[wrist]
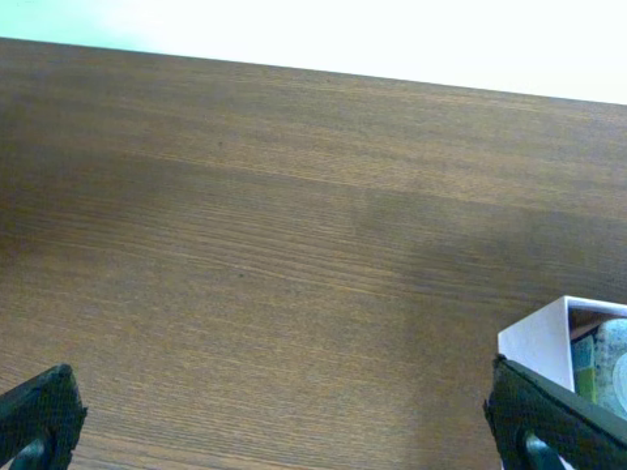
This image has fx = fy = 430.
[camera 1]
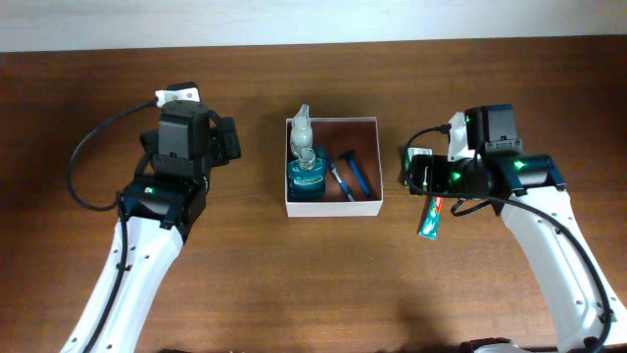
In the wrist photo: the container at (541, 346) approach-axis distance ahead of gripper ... 14.0 cm
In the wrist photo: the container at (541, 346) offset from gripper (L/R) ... right by 16.2 cm
